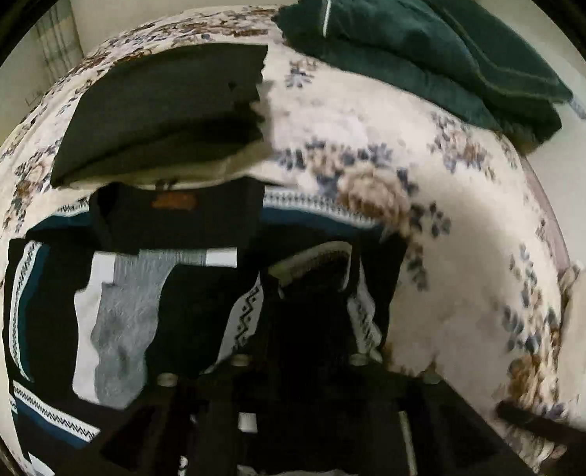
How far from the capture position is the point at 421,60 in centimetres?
33.8

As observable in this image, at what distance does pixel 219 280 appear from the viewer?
200 mm

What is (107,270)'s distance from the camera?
18.3cm

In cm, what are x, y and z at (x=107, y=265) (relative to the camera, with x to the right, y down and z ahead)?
(-18.5, 2.5, 18.5)

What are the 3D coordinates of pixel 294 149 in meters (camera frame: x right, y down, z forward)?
(0.002, -0.108, 0.280)

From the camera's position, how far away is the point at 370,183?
0.893 feet

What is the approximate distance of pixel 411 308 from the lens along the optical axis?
0.695 ft

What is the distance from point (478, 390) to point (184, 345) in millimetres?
319

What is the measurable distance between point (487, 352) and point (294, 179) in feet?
1.035

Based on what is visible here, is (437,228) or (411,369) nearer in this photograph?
(411,369)

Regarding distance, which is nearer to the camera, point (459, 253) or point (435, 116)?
point (459, 253)

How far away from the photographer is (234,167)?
0.253m

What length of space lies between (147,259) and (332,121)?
0.293 meters

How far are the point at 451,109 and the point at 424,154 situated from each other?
0.211 meters

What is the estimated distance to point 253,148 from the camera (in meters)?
0.272

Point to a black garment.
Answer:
(54,310)

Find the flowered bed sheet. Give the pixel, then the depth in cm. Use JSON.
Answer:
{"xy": [371, 115], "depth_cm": 33.6}

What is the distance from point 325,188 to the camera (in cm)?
26.0

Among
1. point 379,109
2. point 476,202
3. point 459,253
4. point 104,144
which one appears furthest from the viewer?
point 379,109
